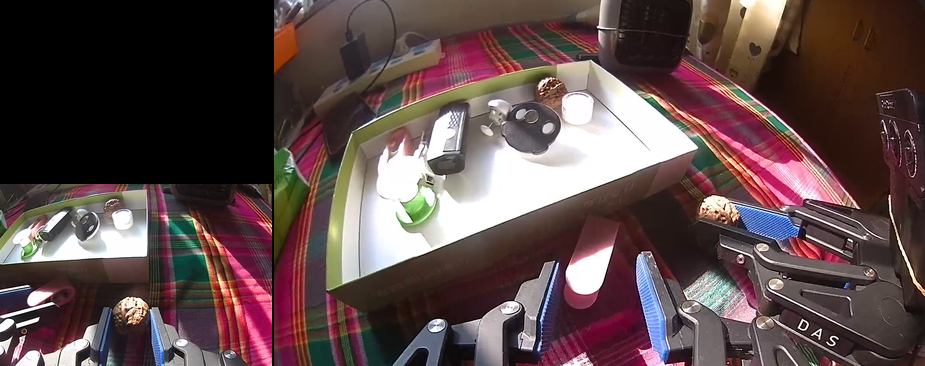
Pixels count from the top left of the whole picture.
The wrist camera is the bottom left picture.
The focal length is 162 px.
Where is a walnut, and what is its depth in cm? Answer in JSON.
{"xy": [131, 318], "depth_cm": 10.6}
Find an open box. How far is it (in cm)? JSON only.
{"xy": [67, 268], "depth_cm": 14.6}
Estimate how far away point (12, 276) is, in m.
0.170
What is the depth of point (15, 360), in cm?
11.4
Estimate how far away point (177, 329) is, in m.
0.122
